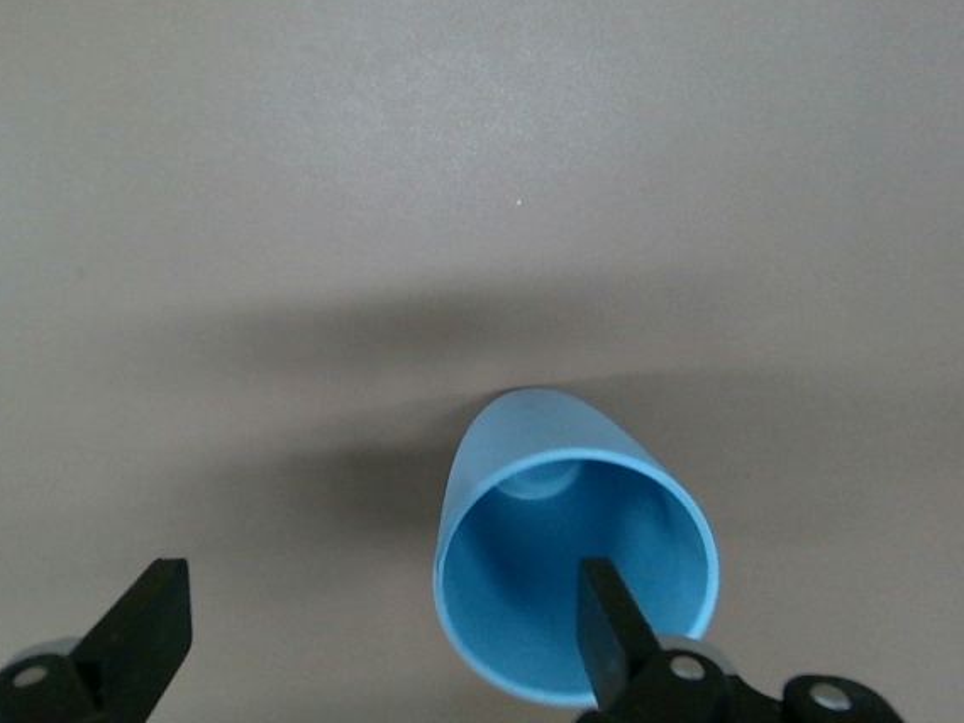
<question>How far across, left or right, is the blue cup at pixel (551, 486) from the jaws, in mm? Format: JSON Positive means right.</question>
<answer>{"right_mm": 64}</answer>
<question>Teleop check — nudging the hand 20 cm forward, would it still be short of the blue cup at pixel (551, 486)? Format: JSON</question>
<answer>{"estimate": false}</answer>
